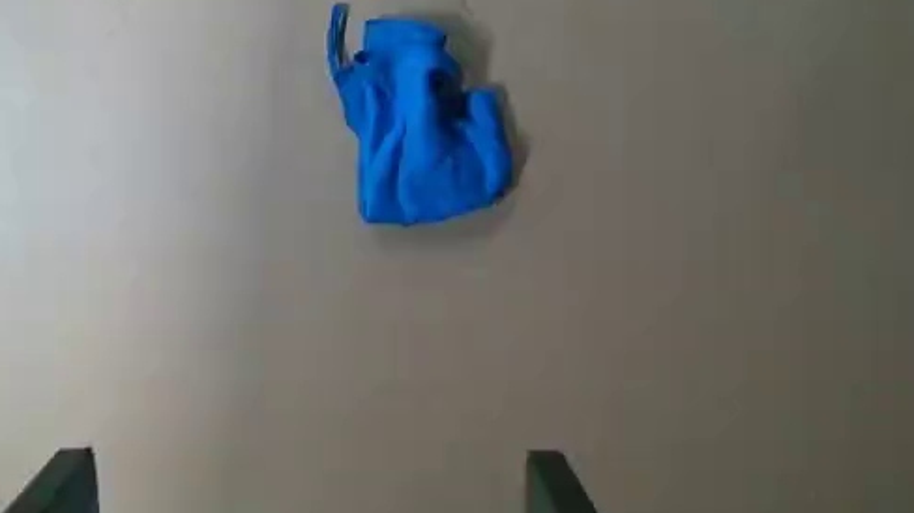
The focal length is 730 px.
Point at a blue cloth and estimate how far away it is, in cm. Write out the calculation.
Pixel: (435, 158)
Edges: (401, 20), (443, 220)
Apparent span = √((443 − 401)² + (220 − 20)²) = 204 px
Actual span ≈ 13.9 cm
Depth = focal length × actual span / apparent span = 730 × 13.9 / 204 = 49.7 cm
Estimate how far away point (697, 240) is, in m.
0.536
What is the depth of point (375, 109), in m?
0.490
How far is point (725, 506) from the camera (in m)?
0.590
